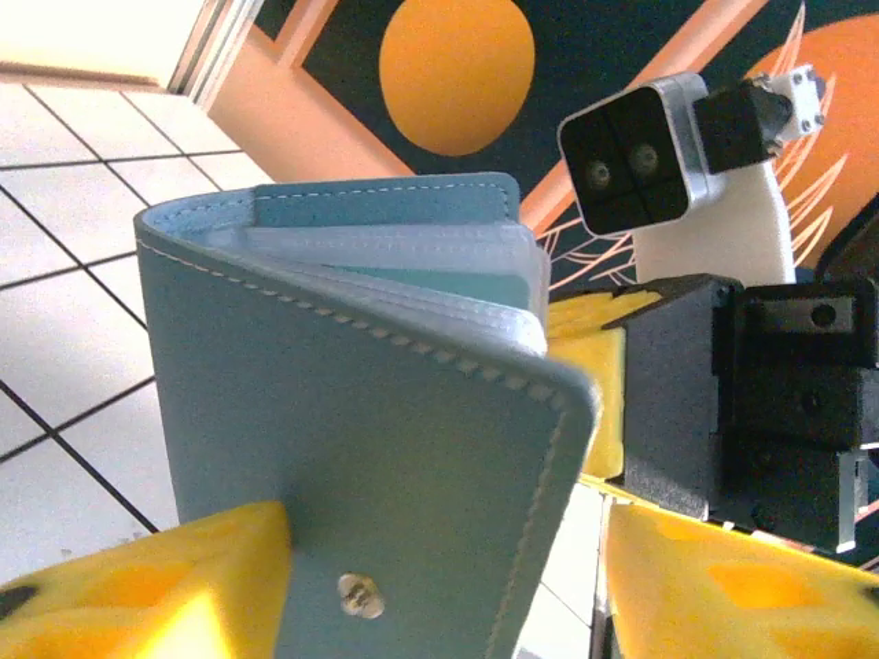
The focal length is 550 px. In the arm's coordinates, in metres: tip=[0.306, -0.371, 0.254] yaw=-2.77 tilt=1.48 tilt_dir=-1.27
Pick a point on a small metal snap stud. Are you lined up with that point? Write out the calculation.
Small metal snap stud: at (360, 591)
Spot straight below the gripper: below the picture
Offset right in the picture ≈ -0.009 m
Offset up in the picture ≈ -0.010 m (as if seen from straight overhead; perspective puts the point's pixel above the landing spot)
Picture right, in the arm's axes = (cos(yaw), sin(yaw)) = (cos(-2.77), sin(-2.77)) = (-0.932, -0.363)
Picture up, in the arm's axes = (-sin(yaw), cos(yaw)) = (0.363, -0.932)
Move = offset right × picture right + offset up × picture up = -0.009 × (-0.932, -0.363) + (-0.010) × (0.363, -0.932) = (0.005, 0.013) m
Goal = tip + move = (0.306, -0.371) + (0.005, 0.013) = (0.311, -0.358) m
Length of the move = √(0.005² + 0.013²) = 0.014 m
Lined up (within 0.02 m)? 0.014 < 0.02, so yes
